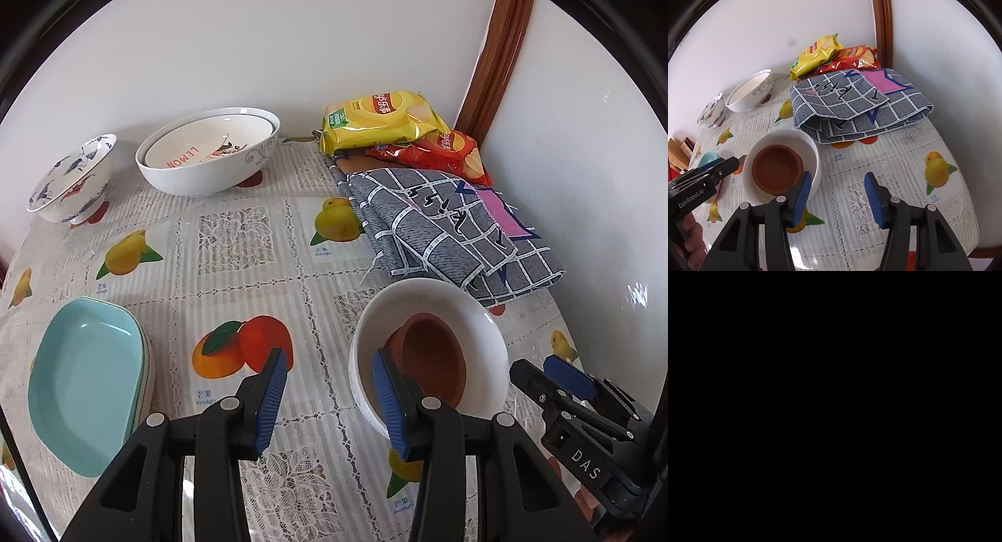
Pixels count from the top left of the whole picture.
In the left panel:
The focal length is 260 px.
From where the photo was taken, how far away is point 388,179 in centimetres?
26.8

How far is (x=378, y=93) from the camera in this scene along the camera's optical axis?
0.372 metres

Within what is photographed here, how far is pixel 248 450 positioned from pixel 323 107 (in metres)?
0.489

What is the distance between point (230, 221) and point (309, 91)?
0.289 m

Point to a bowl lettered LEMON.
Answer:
(188, 154)

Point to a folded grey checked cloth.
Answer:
(451,232)

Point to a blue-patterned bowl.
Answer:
(70, 178)

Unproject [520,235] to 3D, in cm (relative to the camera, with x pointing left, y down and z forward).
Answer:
(-26.5, -7.7, 28.0)

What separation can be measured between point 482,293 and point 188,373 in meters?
0.280

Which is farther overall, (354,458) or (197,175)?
(197,175)

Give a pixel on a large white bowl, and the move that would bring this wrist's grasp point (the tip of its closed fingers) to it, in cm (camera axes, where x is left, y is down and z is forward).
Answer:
[200, 175], offset (13.5, -15.5, 9.4)

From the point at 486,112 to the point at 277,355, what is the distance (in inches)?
24.56

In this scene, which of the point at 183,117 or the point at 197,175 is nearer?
the point at 197,175

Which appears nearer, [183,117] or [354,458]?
[354,458]

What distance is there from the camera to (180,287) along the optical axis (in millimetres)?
213

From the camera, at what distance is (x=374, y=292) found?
23.7cm

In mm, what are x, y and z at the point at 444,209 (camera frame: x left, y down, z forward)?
(-134, -95, 269)

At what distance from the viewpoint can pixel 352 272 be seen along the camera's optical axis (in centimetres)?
24.8

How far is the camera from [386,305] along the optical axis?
0.564 ft

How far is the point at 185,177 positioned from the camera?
21.9cm

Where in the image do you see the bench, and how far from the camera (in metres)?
(250, 259), 0.239 metres

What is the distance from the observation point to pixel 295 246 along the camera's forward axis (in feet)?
0.836

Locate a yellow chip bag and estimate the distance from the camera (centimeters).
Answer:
(375, 121), 29.7 centimeters
